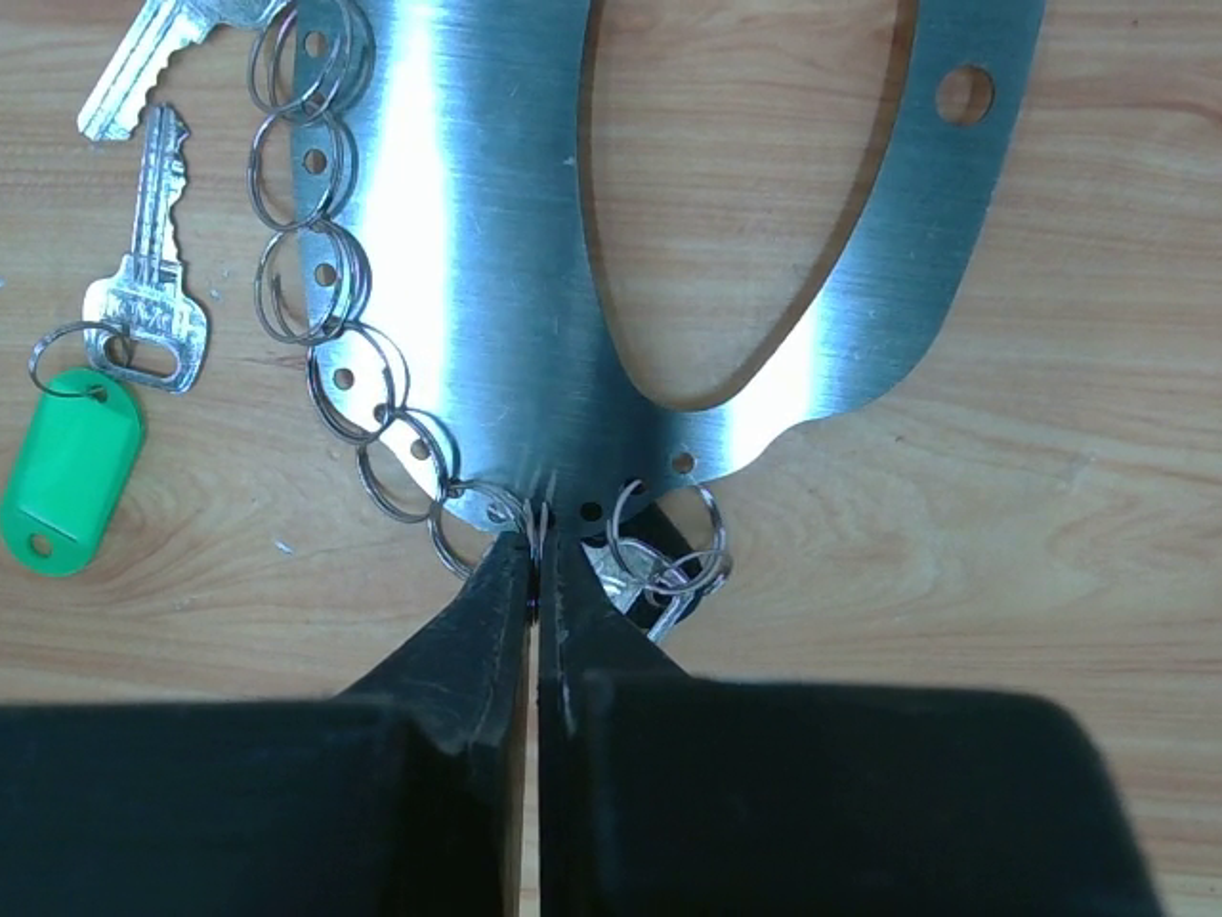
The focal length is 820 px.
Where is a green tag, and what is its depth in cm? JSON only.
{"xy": [84, 440], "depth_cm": 16.4}
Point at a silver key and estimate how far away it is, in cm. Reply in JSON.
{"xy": [140, 300], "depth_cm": 15.8}
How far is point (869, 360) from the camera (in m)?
0.144
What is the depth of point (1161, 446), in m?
0.146
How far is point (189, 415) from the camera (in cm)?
16.4
